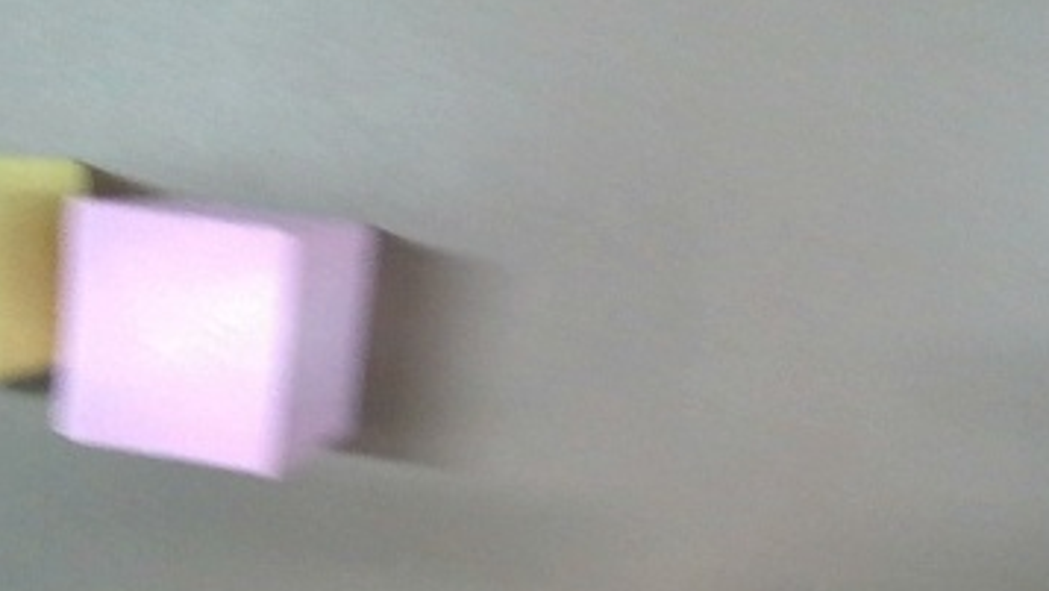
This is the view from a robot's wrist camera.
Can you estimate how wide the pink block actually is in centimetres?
8.4 centimetres
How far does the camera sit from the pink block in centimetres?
29.0 centimetres
